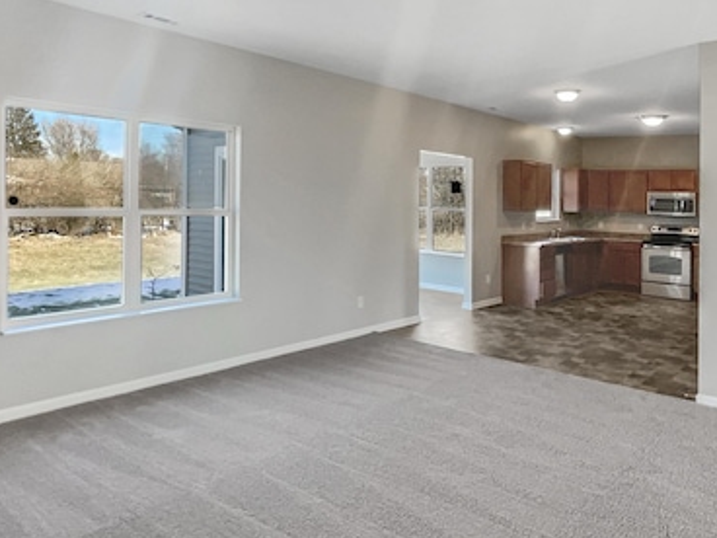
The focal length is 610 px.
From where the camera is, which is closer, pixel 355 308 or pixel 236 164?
pixel 236 164

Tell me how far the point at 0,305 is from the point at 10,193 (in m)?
0.73

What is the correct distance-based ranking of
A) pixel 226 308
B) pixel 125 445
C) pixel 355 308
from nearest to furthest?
pixel 125 445 → pixel 226 308 → pixel 355 308

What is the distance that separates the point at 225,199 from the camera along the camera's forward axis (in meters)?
5.49

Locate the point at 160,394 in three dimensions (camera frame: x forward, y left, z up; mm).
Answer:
(4647, 1471, -955)

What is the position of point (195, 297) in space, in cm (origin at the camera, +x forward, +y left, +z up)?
(530, 137, -26)

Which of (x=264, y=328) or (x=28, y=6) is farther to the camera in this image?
(x=264, y=328)

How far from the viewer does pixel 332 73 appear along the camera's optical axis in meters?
6.15

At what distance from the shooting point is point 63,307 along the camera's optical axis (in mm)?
4532

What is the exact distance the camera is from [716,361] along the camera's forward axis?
14.3 ft

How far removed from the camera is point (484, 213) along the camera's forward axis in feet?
27.9

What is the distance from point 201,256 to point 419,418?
250 centimetres

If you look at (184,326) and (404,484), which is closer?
(404,484)

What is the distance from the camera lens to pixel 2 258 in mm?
4116

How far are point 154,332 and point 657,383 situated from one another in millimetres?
4096

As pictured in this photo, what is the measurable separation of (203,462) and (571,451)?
211 cm

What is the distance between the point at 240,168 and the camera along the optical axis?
5.45 m

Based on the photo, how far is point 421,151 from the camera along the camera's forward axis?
738 cm

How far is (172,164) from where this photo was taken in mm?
5193

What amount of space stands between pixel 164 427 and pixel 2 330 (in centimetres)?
125

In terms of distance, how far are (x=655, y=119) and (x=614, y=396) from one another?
5274mm

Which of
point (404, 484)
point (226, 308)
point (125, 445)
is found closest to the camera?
point (404, 484)

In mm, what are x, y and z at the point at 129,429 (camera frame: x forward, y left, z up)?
(3900, 1432, -1023)
